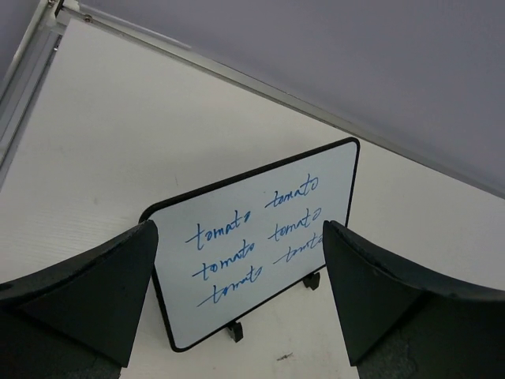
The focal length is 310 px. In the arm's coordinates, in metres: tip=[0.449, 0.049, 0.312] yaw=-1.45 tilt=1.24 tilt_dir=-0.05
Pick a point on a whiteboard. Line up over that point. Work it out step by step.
Whiteboard: at (241, 237)
Where the gripper would land: (166, 260)
Offset right in the image ≈ 0.082 m
Offset up in the image ≈ 0.030 m
Image right, in the arm's axes = (cos(yaw), sin(yaw)) = (cos(-1.45), sin(-1.45)) = (0.121, -0.993)
Image up, in the arm's axes = (-sin(yaw), cos(yaw)) = (0.993, 0.121)
Move = offset right × image right + offset up × image up = 0.082 × (0.121, -0.993) + 0.030 × (0.993, 0.121) = (0.040, -0.078) m
Goal = tip + move = (0.449, 0.049) + (0.040, -0.078) = (0.489, -0.029) m
Distance to move = √(0.040² + (-0.078)²) = 0.088 m
Lined up to begin with (within 0.02 m)? 0.088 ≥ 0.02, so no
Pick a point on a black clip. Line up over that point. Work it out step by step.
Black clip: at (235, 332)
Where the gripper would land: (166, 260)
Offset right in the image ≈ 0.113 m
Offset up in the image ≈ -0.079 m
Image right, in the arm's axes = (cos(yaw), sin(yaw)) = (cos(-1.45), sin(-1.45)) = (0.121, -0.993)
Image up, in the arm's axes = (-sin(yaw), cos(yaw)) = (0.993, 0.121)
Move = offset right × image right + offset up × image up = 0.113 × (0.121, -0.993) + (-0.079) × (0.993, 0.121) = (-0.065, -0.122) m
Goal = tip + move = (0.449, 0.049) + (-0.065, -0.122) = (0.384, -0.073) m
Distance to move = √((-0.065)² + (-0.122)²) = 0.138 m
Lined up to begin with (within 0.02 m)? 0.138 ≥ 0.02, so no
